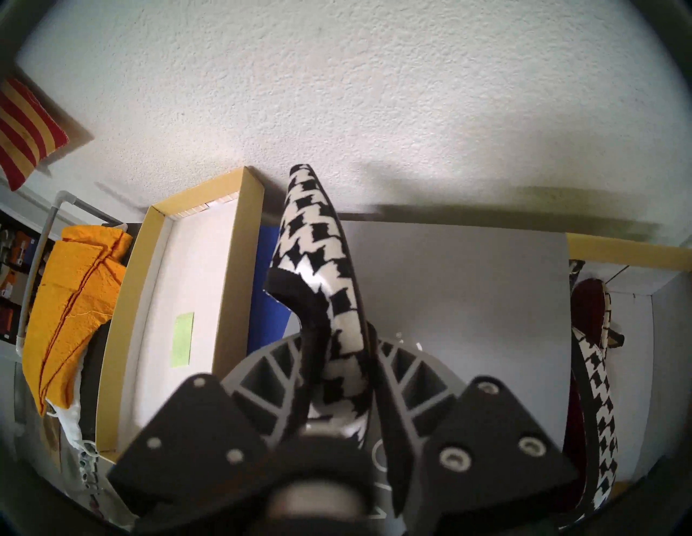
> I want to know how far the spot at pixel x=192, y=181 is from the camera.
320 mm
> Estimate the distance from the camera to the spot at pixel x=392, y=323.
165 mm
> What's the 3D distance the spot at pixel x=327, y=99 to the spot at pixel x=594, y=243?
214 mm
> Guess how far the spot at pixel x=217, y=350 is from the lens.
177 mm
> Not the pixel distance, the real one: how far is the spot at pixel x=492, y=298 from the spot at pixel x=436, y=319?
36 mm
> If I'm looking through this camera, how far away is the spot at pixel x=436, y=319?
158 mm
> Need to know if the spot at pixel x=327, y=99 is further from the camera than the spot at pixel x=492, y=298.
yes
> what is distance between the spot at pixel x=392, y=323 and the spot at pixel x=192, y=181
307 mm
